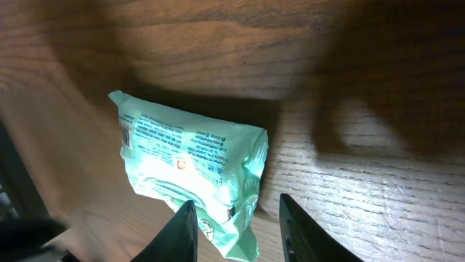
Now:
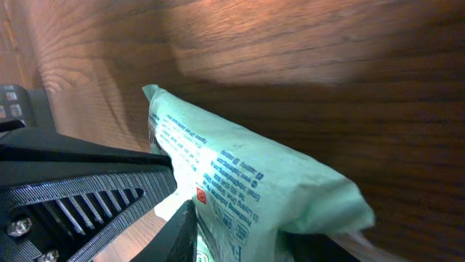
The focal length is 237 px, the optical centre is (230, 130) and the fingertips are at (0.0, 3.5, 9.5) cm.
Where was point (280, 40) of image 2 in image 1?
[208, 60]
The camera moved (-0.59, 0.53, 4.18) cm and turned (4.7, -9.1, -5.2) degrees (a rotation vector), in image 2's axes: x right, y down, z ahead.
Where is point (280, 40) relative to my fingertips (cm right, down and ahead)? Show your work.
Match in image 1: (208, 60)
Lens distortion: small
Corrected for the turn = (208, 60) rotated by (-4.7, 9.1, 5.2) degrees = (251, 81)
Disparity in y = 81 - 40 = 41 px
Pixels from centre = 81 - 130 = -49 px
Depth = (focal length * move down - pixels from centre * move ahead) / disparity = (237 * 0.53 - (-49) * 4.18) / 41 = (125.61 - (-204.82)) / 41 = 330.43 / 41 = 8.1 cm
Right of the camera = (x - centre x) * depth / focal length = (280 - 230) * 8.1 / 237 = 1.7 cm
Down from the camera = (y - centre y) * depth / focal length = (40 - 130) * 8.1 / 237 = -3.1 cm
Offset = (right, down, depth) - fingertips = (1.7, -3.1, 8.1) - (0.0, 3.5, 9.5) = (1.7, -6.6, -1.4) cm
Would closing now pinch that exact spot? no
